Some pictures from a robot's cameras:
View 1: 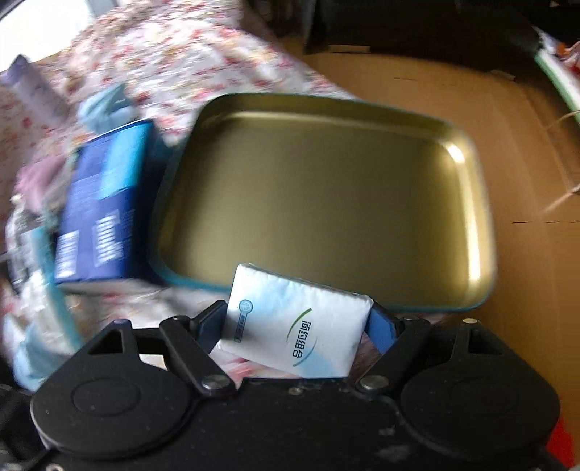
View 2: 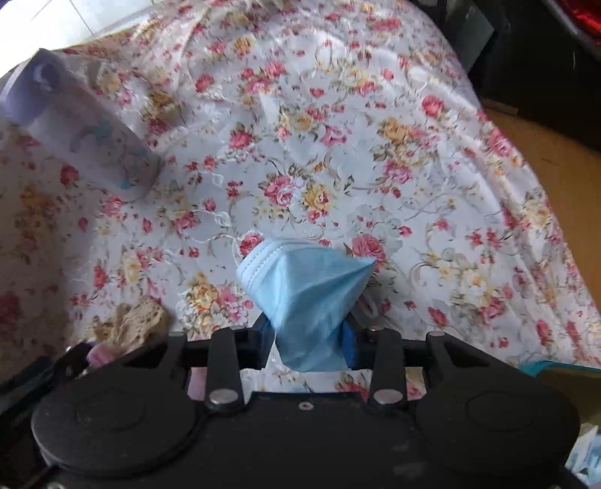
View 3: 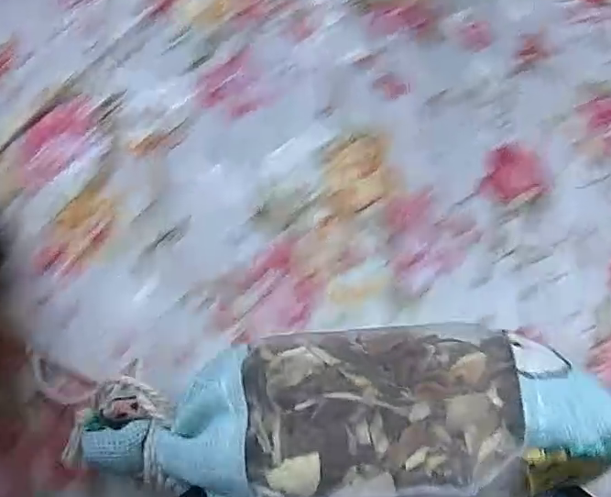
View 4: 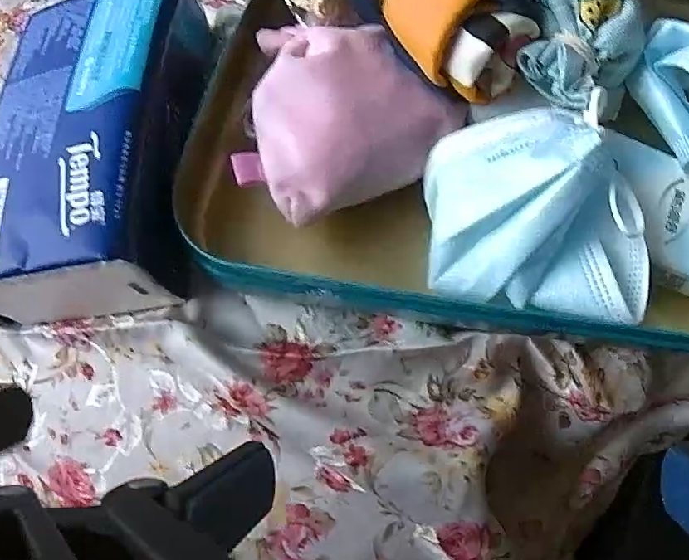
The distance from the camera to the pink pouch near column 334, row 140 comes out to 9 inches.
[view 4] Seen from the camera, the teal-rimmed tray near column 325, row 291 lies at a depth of 9 inches.
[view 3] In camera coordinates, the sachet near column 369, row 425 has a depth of 5 inches.
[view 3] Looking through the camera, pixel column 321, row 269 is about 8 inches away.
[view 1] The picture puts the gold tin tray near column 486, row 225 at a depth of 9 inches.
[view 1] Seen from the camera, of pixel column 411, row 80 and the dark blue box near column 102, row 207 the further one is pixel column 411, row 80.
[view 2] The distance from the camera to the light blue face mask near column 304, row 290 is 5 inches.
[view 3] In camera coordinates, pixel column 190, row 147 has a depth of 8 inches.
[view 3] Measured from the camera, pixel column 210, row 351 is 7 inches away.
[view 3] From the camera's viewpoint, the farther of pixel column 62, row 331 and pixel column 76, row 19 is pixel column 76, row 19.
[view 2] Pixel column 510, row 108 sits 25 inches from the camera.
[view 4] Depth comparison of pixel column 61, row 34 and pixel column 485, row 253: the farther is pixel column 61, row 34.
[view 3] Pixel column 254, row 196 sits 8 inches from the camera.
